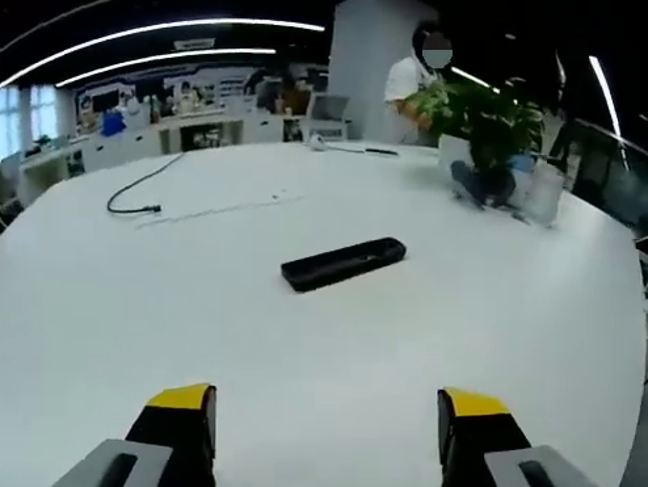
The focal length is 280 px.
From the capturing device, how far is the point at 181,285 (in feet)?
0.839

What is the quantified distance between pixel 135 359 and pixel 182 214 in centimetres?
28.0

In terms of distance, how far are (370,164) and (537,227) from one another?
0.474 m

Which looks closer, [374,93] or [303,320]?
[303,320]

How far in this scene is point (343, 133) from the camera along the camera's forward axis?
267.7cm

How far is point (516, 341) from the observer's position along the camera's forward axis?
0.685 feet

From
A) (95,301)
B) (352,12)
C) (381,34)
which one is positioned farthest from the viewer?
(352,12)

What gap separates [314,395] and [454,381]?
10.8cm

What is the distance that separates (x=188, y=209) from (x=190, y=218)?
38 millimetres

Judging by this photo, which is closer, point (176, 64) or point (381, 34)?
point (381, 34)

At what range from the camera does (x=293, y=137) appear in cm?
252.0

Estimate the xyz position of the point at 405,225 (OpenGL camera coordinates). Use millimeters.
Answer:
(127, 29, -417)

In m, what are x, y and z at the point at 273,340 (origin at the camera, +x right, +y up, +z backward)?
(-0.040, -0.077, -0.209)

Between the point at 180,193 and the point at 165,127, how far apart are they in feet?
6.953

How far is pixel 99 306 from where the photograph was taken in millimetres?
209

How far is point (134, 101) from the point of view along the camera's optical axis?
2195 mm

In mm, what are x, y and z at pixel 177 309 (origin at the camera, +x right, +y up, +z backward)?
(-135, -59, -226)

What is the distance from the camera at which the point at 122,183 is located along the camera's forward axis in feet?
1.828

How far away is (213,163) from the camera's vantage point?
27.27 inches

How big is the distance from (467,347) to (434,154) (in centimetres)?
105.4

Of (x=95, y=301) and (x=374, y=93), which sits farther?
(x=374, y=93)

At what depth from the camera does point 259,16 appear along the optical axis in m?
3.187

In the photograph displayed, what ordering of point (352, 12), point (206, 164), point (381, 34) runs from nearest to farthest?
point (206, 164) → point (381, 34) → point (352, 12)
